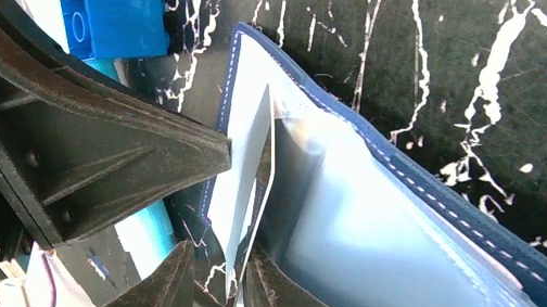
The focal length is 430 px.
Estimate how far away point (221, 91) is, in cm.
19.4
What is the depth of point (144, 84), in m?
0.24
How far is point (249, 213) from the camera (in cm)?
15.9
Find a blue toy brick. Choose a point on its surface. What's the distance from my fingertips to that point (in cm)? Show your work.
Where the fingertips would meet: at (217, 252), depth ≈ 14.9 cm
Blue toy brick: at (114, 22), depth ≈ 19.2 cm
Forward = object depth − fingertip depth = 19.2 − 14.9 = 4.3 cm
Right of the fingertips ≈ -4.7 cm
Down from the fingertips ≈ -9.8 cm
Total distance = √(forward² + right² + down²) = √(4.3² + (-4.7)² + (-9.8)²) = 11.7 cm
